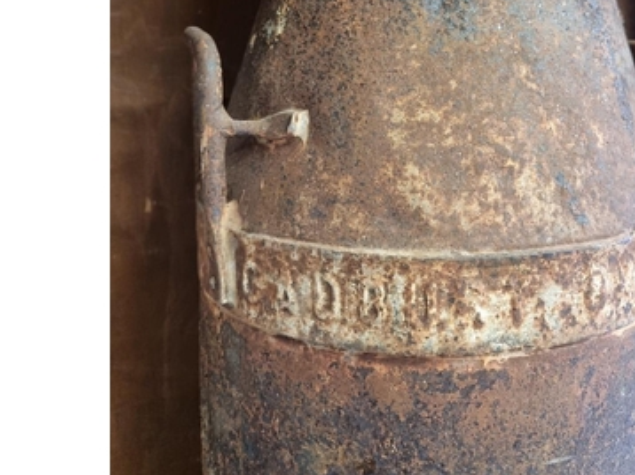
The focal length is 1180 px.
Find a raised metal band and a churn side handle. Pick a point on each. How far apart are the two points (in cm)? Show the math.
Raised metal band: at (451, 293), depth ≈ 77.3 cm
Churn side handle: at (213, 156), depth ≈ 83.5 cm
Offset in the image plane ≈ 18.8 cm
Depth offset = 83.5 − 77.3 = 6.2 cm
Straight-line distance = √(offset in the image plane² + depth offset²) = √(18.8² + 6.2²) = 19.8 cm
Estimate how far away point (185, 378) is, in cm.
113.0
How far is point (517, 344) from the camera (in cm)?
78.1
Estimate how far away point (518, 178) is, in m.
0.80
